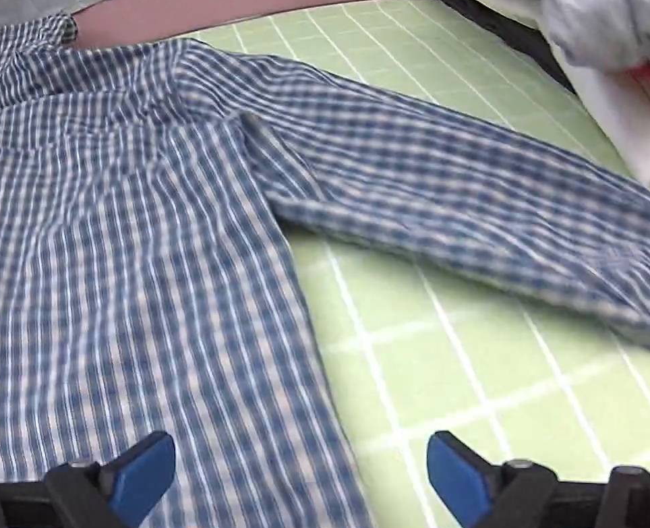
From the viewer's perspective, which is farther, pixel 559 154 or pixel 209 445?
pixel 559 154

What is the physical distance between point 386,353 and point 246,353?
2.29 inches

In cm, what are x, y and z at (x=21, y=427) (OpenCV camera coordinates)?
(-13.0, 6.7, 18.0)

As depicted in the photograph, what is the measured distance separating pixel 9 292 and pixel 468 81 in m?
0.345

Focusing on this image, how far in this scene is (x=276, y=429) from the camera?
0.179 meters

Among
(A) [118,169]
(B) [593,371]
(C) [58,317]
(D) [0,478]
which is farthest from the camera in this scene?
(A) [118,169]

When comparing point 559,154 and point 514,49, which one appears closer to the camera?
point 559,154

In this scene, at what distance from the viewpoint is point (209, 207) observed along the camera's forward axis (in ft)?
0.805

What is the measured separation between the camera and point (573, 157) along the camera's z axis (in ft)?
0.894

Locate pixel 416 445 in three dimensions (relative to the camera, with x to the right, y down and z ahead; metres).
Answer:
(0.035, 0.068, 0.181)

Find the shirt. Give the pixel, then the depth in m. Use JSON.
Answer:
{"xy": [58, 250], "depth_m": 0.252}

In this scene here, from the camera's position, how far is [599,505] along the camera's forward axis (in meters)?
0.074

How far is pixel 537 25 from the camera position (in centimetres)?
34.5

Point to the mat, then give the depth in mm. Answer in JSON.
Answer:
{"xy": [530, 420], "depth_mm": 184}

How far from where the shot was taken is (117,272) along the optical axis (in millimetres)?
241

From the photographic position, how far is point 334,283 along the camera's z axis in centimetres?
23.6

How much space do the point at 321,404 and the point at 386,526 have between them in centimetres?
5.1

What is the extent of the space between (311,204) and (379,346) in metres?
0.074

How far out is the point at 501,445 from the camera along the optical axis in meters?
0.178
